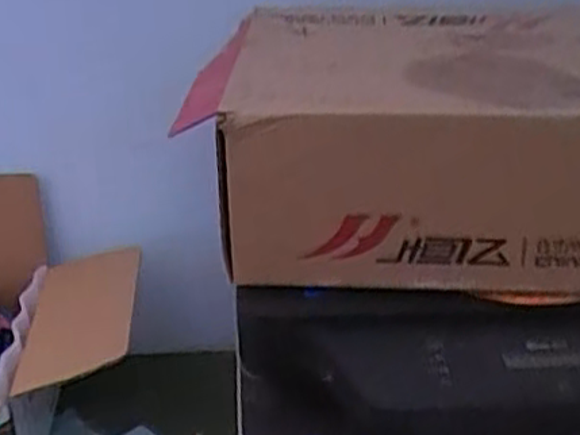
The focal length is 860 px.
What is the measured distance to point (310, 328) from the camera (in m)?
0.579

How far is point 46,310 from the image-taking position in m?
0.789

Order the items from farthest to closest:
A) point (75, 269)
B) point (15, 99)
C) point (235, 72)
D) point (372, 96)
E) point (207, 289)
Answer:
point (207, 289) → point (75, 269) → point (15, 99) → point (235, 72) → point (372, 96)

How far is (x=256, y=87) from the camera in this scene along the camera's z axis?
57.2 cm

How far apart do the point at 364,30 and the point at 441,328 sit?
25.0 cm

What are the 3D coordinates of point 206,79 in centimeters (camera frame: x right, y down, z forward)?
(-6.1, -10.1, 62.9)

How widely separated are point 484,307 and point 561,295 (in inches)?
1.98

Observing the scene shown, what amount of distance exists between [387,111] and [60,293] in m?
0.411

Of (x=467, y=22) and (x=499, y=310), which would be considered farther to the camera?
(x=467, y=22)

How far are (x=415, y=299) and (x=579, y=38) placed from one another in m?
0.265

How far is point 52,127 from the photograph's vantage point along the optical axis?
0.726 metres

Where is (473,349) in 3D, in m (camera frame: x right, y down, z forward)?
(0.120, 0.086, 0.560)

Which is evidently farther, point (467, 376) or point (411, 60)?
point (411, 60)

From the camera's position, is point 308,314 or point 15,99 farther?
point 15,99

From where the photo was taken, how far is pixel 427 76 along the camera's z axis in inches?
23.45

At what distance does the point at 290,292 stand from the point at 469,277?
4.65 inches

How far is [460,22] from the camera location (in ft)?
2.286

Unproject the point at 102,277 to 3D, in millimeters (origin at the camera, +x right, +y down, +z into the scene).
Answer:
(-176, 56, 798)

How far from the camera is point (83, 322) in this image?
0.751 meters

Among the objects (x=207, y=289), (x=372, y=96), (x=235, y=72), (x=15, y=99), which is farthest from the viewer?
(x=207, y=289)

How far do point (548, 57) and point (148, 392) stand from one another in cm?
49.0

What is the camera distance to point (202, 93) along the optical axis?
0.625 m

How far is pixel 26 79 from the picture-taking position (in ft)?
2.052
